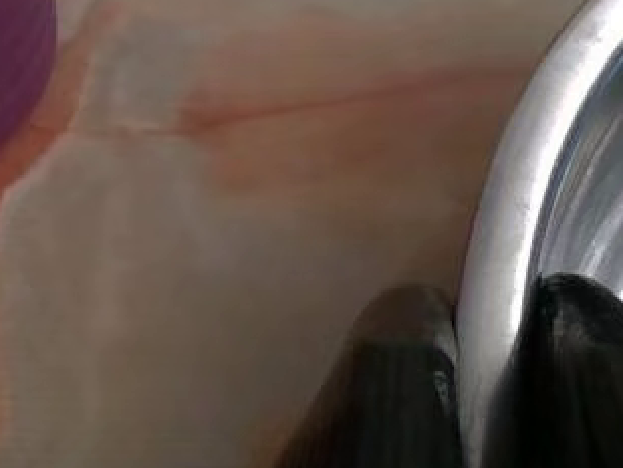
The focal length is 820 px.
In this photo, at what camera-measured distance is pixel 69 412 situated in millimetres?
119

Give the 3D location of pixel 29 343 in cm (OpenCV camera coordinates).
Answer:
(-4.0, 1.6, 12.3)

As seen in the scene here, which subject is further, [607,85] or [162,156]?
[162,156]

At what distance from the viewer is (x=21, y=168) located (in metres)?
0.134

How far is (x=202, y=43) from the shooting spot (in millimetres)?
149

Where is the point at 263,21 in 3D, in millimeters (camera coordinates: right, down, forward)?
(-8, -39, 152)

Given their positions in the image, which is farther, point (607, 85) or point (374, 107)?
point (374, 107)

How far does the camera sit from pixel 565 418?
69 millimetres

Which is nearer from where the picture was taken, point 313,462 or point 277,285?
point 313,462

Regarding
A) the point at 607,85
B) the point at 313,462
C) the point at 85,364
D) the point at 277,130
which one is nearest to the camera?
the point at 313,462

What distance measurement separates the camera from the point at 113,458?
117 millimetres

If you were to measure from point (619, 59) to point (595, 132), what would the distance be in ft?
0.038

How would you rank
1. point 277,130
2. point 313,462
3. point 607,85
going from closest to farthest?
point 313,462 < point 607,85 < point 277,130

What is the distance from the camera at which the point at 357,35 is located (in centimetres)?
15.4

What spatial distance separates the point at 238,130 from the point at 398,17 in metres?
0.040

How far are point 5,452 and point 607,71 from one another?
0.305ft

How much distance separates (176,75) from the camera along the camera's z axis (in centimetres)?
14.5

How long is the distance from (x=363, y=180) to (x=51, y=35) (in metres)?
0.054

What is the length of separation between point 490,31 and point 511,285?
8.8cm

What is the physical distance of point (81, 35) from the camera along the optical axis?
0.146 metres

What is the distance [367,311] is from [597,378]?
2.4 centimetres

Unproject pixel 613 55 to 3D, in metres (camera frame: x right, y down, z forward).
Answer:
(0.035, -0.021, 0.092)

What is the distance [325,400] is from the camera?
0.071m
